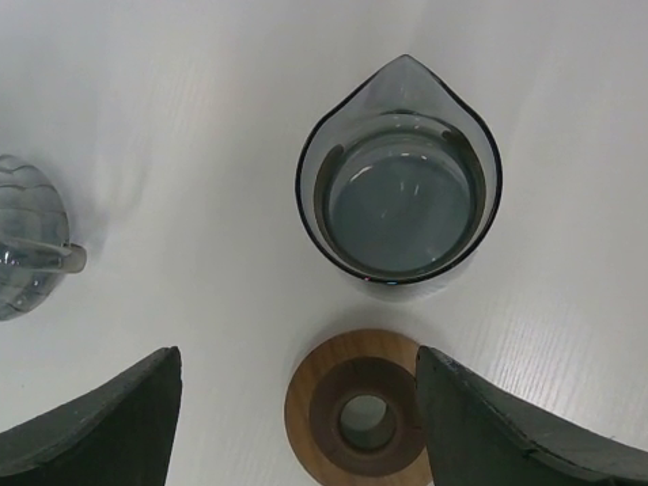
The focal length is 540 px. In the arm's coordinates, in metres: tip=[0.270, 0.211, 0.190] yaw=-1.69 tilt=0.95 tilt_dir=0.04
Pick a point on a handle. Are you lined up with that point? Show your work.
Handle: at (12, 251)
Going straight down, the gripper lands at: (355, 332)
Error right in the picture ≈ -0.184 m
Error up in the picture ≈ 0.046 m
Picture right, in the arm's axes = (cos(yaw), sin(yaw)) = (cos(-1.69), sin(-1.69)) = (-0.119, -0.993)
Picture up, in the arm's axes = (-sin(yaw), cos(yaw)) = (0.993, -0.119)
Move = error right * picture right + error up * picture up = -0.184 * (-0.119, -0.993) + 0.046 * (0.993, -0.119) = (0.068, 0.177) m
Target = tip + move = (0.270, 0.211) + (0.068, 0.177) = (0.338, 0.388) m
Length of the move = sqrt(0.068^2 + 0.177^2) = 0.190 m
Lined up (within 0.02 m)? 0.190 >= 0.02, so no
